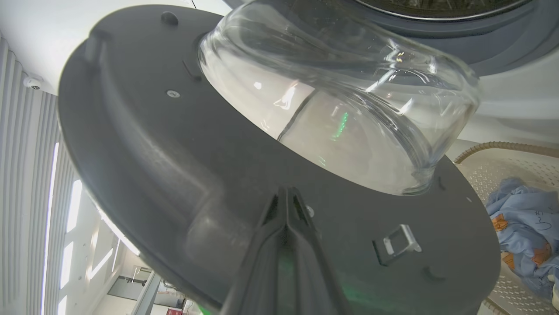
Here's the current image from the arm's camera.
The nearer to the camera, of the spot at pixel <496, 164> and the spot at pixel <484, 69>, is the spot at pixel <484, 69>.
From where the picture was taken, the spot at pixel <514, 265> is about 318 millimetres away.
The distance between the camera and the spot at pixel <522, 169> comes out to 387 millimetres.
